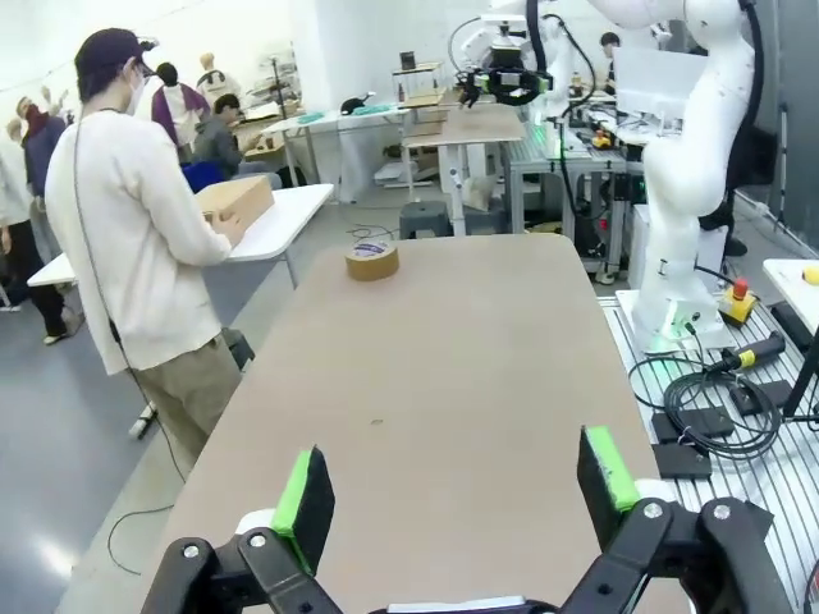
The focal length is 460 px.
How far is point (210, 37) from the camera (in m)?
3.677
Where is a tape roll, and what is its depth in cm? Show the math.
Location: (371, 261)
Opposite edges: (347, 261), (398, 261)
Size in the image = 398 − 347 = 51 px
Physical size ≈ 10.6 cm
Depth = focal length × physical size ÷ size in the image = 460 × 10.6 ÷ 51 = 95.6 cm
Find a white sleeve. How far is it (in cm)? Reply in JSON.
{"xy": [166, 195], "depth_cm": 80.0}
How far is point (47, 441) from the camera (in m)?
1.785
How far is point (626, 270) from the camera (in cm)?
241.7
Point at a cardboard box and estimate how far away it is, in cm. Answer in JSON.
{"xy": [246, 197], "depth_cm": 130.8}
